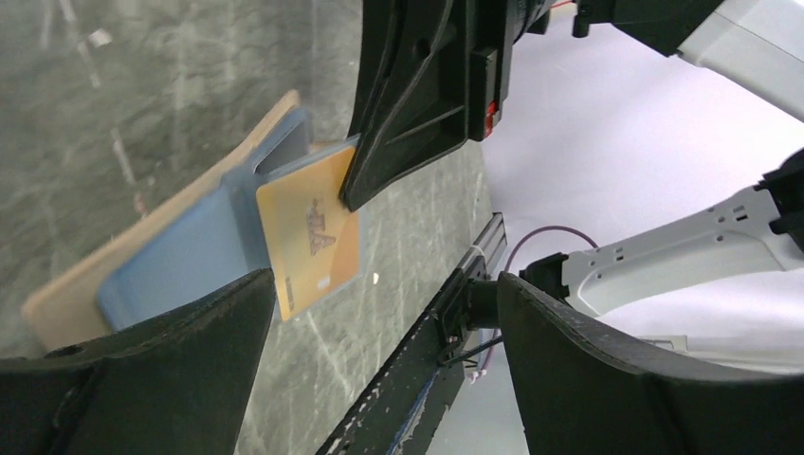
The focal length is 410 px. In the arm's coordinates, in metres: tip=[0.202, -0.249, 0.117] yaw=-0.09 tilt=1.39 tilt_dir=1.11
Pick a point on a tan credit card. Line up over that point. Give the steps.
Tan credit card: pixel (311, 227)
Where the gripper would land: (189, 291)
Gap right in the picture ~ 0.018 m
Gap up in the picture ~ 0.030 m
Picture right, in the arm's axes = (cos(yaw), sin(yaw)) = (cos(-0.09), sin(-0.09)) = (0.996, -0.090)
Picture up, in the arm's axes = (-sin(yaw), cos(yaw)) = (0.090, 0.996)
Move = gap right * picture right + gap up * picture up = 0.018 * (0.996, -0.090) + 0.030 * (0.090, 0.996) = (0.021, 0.028) m
New position = tip + move = (0.202, -0.249) + (0.021, 0.028) = (0.223, -0.221) m
Length of the move = sqrt(0.021**2 + 0.028**2) = 0.035 m
Lined up already (within 0.02 m)? 0.035 >= 0.02, so no
